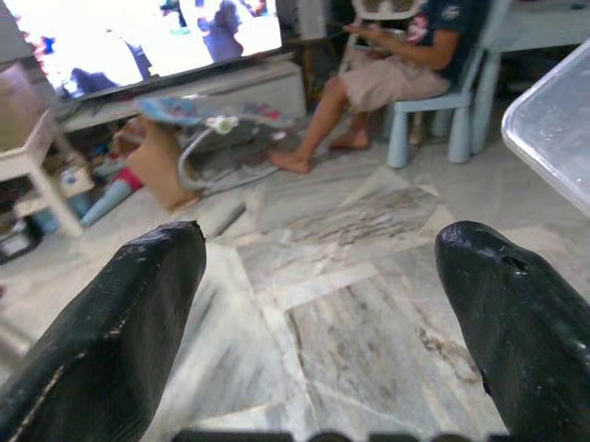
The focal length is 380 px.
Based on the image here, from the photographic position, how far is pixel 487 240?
0.082 meters

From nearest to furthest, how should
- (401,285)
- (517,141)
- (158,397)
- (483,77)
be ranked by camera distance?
(158,397) → (517,141) → (401,285) → (483,77)

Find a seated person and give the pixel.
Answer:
(395, 64)

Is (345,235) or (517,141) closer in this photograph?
(517,141)

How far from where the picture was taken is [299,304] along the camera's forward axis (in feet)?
3.553

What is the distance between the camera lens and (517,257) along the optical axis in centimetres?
7.3

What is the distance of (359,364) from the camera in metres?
0.915

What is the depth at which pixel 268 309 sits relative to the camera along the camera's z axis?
3.557ft

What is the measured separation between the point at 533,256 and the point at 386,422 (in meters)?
0.860

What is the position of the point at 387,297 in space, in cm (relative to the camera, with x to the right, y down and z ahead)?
(24.8, 21.7, 105.5)

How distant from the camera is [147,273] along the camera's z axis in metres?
0.068

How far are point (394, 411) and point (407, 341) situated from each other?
0.181 metres

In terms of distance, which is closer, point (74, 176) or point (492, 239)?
point (492, 239)

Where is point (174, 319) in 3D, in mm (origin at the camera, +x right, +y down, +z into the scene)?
(-27, 22, 82)

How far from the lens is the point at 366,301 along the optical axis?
3.467ft

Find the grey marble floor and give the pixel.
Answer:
(370,322)

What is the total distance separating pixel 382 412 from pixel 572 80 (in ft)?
2.646

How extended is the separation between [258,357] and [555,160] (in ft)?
2.976

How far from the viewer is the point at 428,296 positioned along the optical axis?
1038 millimetres
